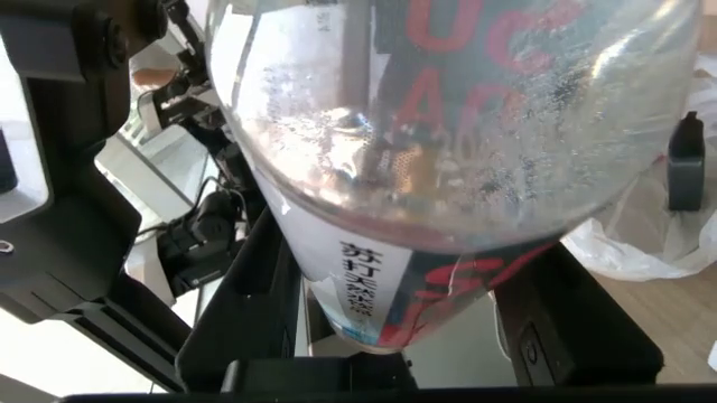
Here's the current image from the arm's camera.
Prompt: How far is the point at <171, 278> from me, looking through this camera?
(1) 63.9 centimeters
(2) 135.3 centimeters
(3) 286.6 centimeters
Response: (1)

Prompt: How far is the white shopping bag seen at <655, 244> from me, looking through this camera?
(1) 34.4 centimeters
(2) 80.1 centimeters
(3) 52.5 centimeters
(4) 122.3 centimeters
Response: (3)

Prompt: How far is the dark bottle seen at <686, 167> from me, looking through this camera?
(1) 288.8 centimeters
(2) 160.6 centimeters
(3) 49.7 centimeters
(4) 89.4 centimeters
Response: (3)

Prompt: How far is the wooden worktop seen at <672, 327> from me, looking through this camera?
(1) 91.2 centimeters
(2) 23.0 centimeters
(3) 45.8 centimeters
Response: (3)

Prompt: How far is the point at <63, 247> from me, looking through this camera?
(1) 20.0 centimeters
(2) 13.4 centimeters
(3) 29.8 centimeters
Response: (1)

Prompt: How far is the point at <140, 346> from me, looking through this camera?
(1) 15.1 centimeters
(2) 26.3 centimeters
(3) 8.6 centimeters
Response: (2)

